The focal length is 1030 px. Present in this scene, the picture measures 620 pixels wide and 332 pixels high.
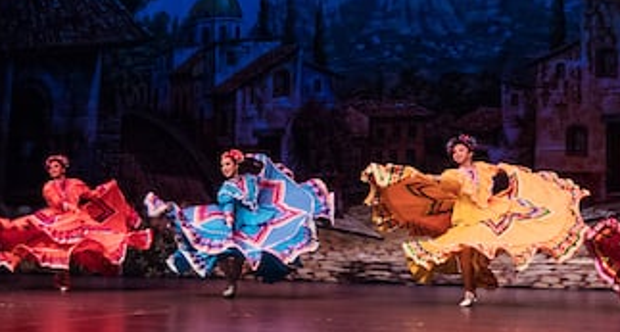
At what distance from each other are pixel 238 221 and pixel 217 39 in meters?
3.25

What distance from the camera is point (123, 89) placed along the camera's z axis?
961cm

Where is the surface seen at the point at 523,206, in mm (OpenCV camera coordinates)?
(1206, 228, 5813)

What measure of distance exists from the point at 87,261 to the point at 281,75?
2.68 meters

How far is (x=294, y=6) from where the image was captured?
29.2ft

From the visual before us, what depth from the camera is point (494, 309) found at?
5.48 m

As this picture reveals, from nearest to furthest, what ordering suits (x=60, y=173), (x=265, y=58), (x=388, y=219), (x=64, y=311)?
1. (x=64, y=311)
2. (x=388, y=219)
3. (x=60, y=173)
4. (x=265, y=58)

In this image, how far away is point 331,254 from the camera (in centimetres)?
874

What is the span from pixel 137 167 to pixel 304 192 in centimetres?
330

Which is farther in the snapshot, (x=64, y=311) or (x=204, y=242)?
(x=204, y=242)

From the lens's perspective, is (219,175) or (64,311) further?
(219,175)

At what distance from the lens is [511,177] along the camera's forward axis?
592 cm

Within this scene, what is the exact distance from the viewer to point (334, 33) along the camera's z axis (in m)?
8.76

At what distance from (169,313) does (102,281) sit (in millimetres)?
4033

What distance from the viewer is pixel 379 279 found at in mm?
8498

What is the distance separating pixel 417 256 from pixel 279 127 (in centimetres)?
341

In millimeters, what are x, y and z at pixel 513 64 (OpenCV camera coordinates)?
(1607, -803, 8145)

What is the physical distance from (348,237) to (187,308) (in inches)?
134

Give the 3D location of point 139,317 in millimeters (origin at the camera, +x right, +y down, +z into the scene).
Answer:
(-775, 688, 4670)

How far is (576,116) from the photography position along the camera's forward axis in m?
7.94

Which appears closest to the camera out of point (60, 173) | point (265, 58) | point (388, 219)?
point (388, 219)

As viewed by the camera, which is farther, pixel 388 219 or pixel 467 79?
pixel 467 79

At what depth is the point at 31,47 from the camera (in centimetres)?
1014
